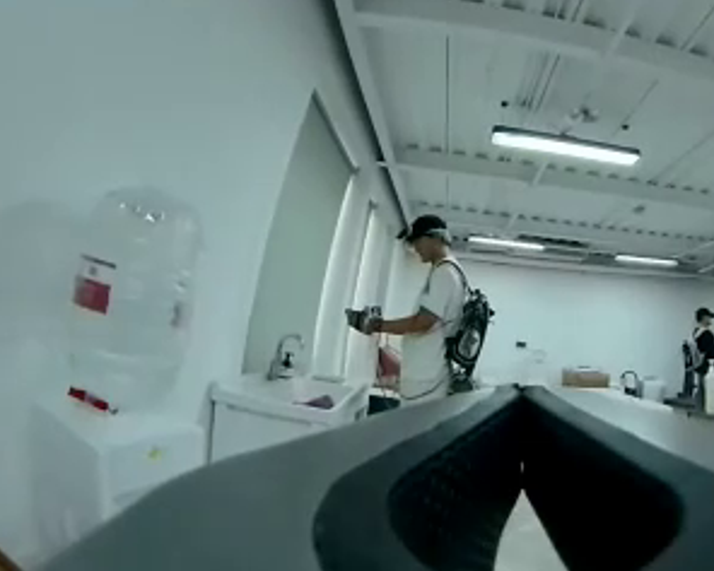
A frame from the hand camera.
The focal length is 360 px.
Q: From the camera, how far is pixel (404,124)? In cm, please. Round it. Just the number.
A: 332
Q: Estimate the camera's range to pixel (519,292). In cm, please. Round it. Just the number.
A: 484
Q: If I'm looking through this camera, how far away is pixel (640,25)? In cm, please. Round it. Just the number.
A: 132
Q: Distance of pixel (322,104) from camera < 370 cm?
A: yep
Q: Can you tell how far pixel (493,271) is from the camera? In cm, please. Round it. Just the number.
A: 500
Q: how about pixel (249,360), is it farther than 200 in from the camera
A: nope
